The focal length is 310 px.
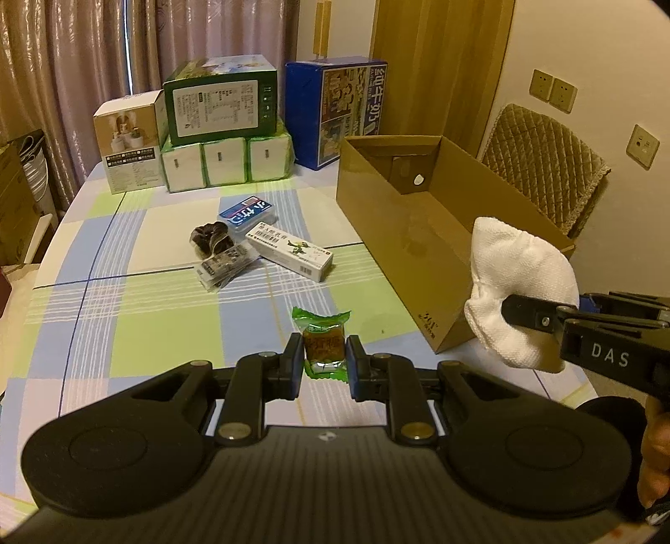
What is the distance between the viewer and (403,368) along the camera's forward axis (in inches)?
3.66

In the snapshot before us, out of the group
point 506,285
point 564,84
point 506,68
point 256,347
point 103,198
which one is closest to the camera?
point 506,285

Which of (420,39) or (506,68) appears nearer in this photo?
(420,39)

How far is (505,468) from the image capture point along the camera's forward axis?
43 millimetres

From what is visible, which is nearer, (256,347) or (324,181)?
(256,347)

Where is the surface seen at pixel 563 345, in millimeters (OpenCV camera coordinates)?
(112, 38, 113)

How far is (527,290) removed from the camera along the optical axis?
170mm

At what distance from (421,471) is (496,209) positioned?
0.51m

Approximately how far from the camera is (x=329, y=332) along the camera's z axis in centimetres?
14.8

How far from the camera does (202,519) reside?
0.113 ft

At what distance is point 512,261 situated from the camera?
0.575 ft

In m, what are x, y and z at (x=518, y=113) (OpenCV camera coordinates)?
(0.602, -0.480, 0.761)

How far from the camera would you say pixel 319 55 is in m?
0.98

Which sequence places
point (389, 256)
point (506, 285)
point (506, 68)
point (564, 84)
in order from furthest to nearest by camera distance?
point (506, 68), point (564, 84), point (389, 256), point (506, 285)

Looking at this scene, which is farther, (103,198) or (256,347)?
(103,198)

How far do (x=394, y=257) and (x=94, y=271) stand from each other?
0.46m

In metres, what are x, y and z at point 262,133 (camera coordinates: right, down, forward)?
(-0.121, -0.250, 0.547)

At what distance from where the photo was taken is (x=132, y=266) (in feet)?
1.38

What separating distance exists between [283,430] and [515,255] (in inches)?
6.97

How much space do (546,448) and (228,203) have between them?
0.58m

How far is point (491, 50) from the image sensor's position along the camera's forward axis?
0.74 m

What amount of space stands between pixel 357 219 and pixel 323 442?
0.46 m

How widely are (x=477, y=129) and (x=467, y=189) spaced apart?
0.64 meters
